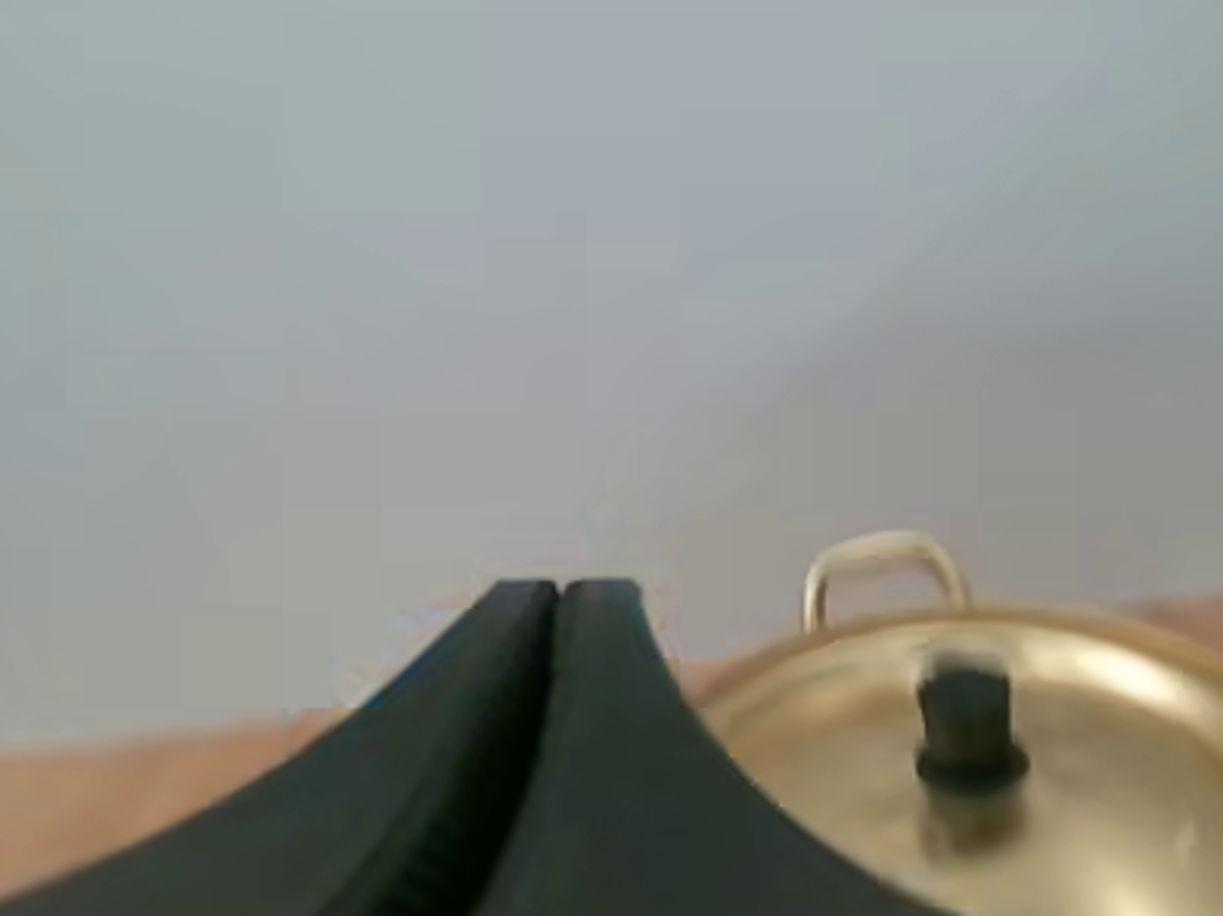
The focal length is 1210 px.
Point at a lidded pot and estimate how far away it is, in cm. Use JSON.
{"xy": [1150, 858], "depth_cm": 26.5}
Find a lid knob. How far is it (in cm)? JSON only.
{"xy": [966, 725], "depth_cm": 28.5}
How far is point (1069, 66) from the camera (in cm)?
45.0
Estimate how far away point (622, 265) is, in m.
0.464
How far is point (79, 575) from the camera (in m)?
0.493
